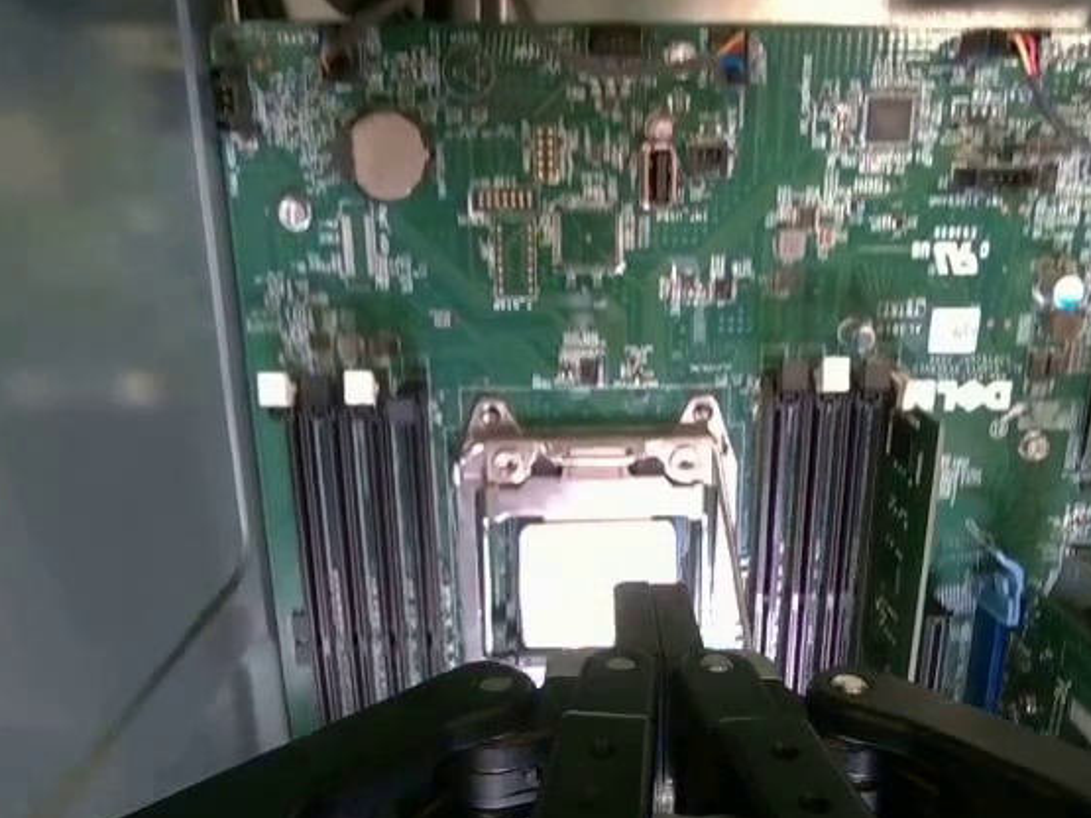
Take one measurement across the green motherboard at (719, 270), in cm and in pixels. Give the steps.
True size ≈ 16.1 cm
Edge pixels: (717, 29), (723, 630)
Size in pixels = √((723 - 717)² + (630 - 29)²) = 601 px
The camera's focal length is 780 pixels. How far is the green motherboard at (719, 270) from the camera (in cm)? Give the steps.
Depth = focal length × true size / size in pixels = 780 × 16.1 / 601 = 20.9 cm
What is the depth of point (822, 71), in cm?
18.7
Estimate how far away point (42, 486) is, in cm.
12.7
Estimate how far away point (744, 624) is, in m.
0.222
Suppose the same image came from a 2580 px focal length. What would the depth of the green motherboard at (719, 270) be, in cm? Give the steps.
Depth = focal length × true size / size in pixels = 2580 × 16.1 / 601 = 69.1 cm
